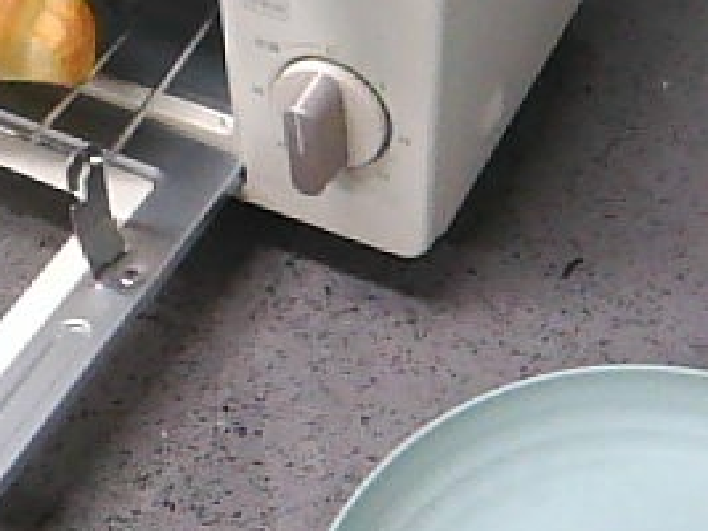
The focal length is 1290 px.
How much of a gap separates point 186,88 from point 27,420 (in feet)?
0.450

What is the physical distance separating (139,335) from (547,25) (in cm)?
17.2

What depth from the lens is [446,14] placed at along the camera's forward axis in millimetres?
336

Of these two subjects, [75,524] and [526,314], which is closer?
[75,524]

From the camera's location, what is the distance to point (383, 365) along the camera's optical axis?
0.411 meters

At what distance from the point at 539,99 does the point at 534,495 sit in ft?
0.603

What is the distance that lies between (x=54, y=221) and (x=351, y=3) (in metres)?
0.157

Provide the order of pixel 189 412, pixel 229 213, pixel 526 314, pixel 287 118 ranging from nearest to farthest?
pixel 287 118, pixel 189 412, pixel 526 314, pixel 229 213

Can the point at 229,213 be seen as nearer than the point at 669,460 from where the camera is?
No

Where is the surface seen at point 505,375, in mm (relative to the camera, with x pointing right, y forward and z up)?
(48, 408, -35)

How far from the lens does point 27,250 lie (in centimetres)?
44.1

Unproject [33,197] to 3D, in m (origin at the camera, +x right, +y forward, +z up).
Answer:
(-0.110, 0.458, 0.023)

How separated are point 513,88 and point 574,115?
71 millimetres

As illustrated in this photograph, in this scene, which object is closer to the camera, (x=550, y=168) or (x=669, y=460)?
(x=669, y=460)

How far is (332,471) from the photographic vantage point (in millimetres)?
383

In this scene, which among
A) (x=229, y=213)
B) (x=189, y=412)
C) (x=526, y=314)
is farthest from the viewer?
(x=229, y=213)

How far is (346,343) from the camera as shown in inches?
16.40

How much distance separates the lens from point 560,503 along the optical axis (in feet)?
1.208

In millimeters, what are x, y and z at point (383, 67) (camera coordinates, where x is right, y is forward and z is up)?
(8, 353, 53)

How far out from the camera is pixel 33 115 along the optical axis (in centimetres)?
42.6

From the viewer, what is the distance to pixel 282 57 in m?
0.367

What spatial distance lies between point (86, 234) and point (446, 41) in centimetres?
11.7

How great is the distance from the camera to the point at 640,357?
414 millimetres
